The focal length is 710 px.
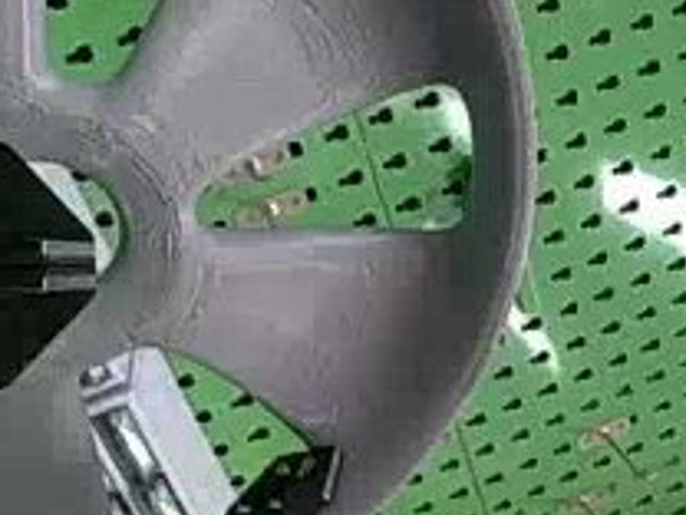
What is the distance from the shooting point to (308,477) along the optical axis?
0.792 ft

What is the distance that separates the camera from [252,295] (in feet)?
0.745

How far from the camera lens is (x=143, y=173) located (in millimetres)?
187

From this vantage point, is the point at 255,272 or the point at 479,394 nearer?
the point at 255,272

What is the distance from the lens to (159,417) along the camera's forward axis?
66.2 centimetres

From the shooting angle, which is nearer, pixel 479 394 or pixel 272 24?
pixel 272 24

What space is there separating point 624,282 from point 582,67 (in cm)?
26.7

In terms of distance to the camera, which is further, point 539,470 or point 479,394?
point 539,470

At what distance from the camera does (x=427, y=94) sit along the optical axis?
2.373 feet

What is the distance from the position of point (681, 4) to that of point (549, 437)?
1.753ft

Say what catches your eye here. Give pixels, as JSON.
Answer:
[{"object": "hub ring", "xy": [159, 199]}]

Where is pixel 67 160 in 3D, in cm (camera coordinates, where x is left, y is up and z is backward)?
(6.9, 2.4, -18.1)

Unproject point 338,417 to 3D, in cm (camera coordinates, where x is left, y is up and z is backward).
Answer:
(0.1, -5.8, -25.7)

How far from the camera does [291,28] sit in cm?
20.6

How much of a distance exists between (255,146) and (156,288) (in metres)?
0.049

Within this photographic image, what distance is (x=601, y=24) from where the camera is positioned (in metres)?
0.726

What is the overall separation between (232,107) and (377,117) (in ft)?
1.751

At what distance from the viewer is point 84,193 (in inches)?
27.49
